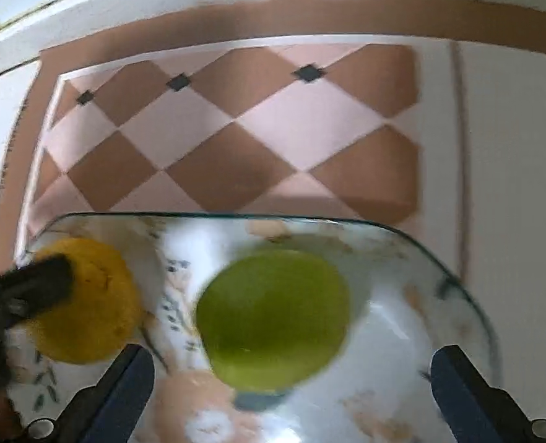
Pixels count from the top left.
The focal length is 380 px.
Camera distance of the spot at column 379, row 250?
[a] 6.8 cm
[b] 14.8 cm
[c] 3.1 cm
[b] 14.8 cm
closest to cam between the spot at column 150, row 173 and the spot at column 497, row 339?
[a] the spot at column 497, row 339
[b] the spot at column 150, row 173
[a] the spot at column 497, row 339
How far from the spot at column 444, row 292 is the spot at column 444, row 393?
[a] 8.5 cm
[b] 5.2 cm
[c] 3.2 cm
[b] 5.2 cm
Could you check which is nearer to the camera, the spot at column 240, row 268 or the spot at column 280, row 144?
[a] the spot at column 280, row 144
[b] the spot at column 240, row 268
[b] the spot at column 240, row 268
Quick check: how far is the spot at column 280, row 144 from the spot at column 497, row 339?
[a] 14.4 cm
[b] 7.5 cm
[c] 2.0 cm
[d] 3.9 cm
[a] 14.4 cm
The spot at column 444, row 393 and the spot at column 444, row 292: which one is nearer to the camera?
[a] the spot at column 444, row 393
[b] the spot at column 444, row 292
[a] the spot at column 444, row 393
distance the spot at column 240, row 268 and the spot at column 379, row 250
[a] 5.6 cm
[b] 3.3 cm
[a] 5.6 cm
